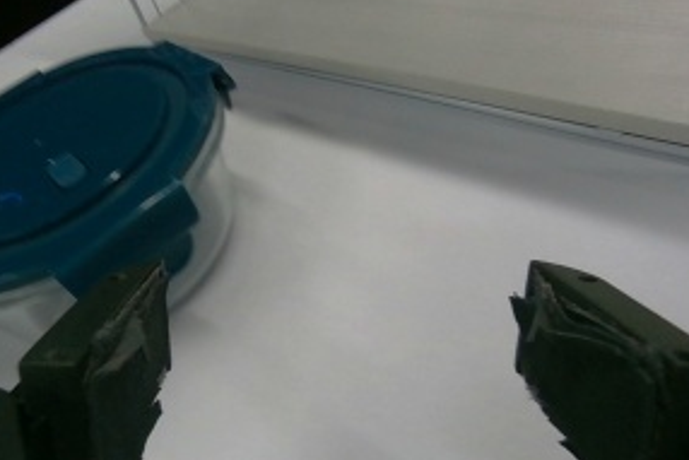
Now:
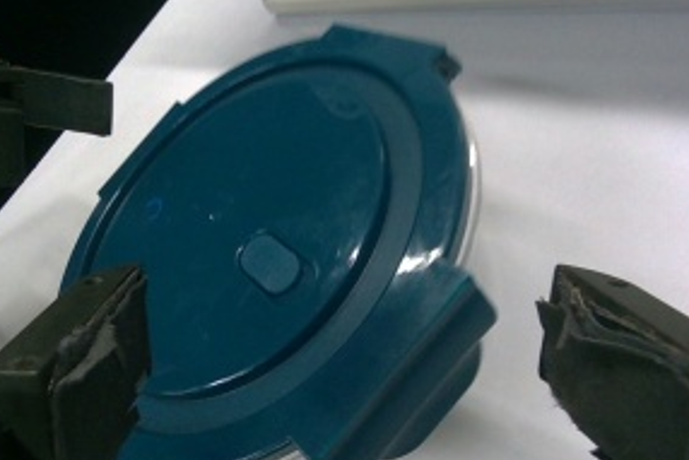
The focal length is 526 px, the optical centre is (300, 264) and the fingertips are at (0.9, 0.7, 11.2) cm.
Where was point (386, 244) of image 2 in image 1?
[144, 166]
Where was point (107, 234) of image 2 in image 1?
out of view
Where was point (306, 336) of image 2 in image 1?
[75, 209]
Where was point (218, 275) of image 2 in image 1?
[28, 175]
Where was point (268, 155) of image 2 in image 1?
[89, 109]
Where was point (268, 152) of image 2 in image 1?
[89, 107]
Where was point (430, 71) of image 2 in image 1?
[208, 78]
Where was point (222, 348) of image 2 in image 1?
[12, 220]
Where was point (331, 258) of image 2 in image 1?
[107, 170]
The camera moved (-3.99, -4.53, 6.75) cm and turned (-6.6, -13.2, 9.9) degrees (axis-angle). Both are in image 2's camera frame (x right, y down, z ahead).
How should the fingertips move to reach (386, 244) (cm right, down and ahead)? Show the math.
Match in image 1: (144, 166)
Lens distortion: small
Without the rotation = (144, 166) rotated by (6.6, 13.2, -9.9) degrees = (248, 125)
Parallax in x = 248 - 386 = -138 px
Pixels from centre = 248 - 300 = -52 px
Depth = (focal length × move right - pixels from centre × move ahead) / parallax = (526 × (-3.99) - (-52) × 6.75) / (-138) = (-2098.74 - (-351)) / (-138) = -1747.74 / (-138) = 12.7 cm
Right of the camera = (x - centre x) × depth / focal length = (386 - 300) × 12.7 / 526 = 2.1 cm
Down from the camera = (y - centre y) × depth / focal length = (244 - 264) × 12.7 / 526 = -0.5 cm
Offset = (right, down, depth) - fingertips = (2.1, -0.5, 12.7) - (0.9, 0.7, 11.2) = (1.2, -1.2, 1.5) cm
Is that point where the fingertips would close? no
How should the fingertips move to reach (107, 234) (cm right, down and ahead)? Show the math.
Match in image 1: out of view, so can't triangulate
Estimated depth ≈ 18.5 cm
Right of the camera = (x - centre x) × depth / focal length = (107 - 300) × 18.5 / 526 = -6.8 cm
Down from the camera = (y - centre y) × depth / focal length = (234 - 264) × 18.5 / 526 = -1.1 cm
Offset = (right, down, depth) - fingertips = (-6.8, -1.1, 18.5) - (0.9, 0.7, 11.2) = (-7.7, -1.8, 7.3) cm
Is that point where the fingertips would close? no
